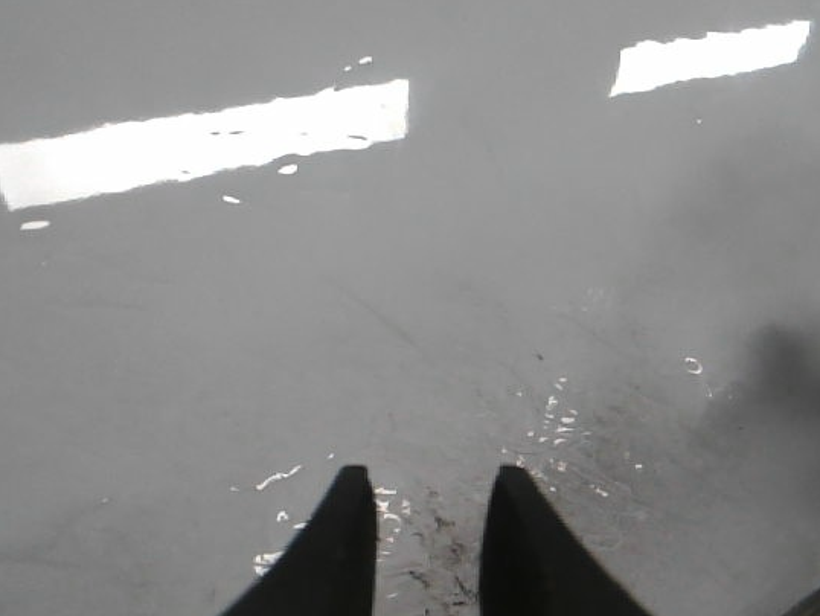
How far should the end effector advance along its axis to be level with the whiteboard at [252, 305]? 0.102 m
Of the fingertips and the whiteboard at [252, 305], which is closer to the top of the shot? the whiteboard at [252, 305]
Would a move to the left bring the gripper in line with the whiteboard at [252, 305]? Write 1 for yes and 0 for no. 1
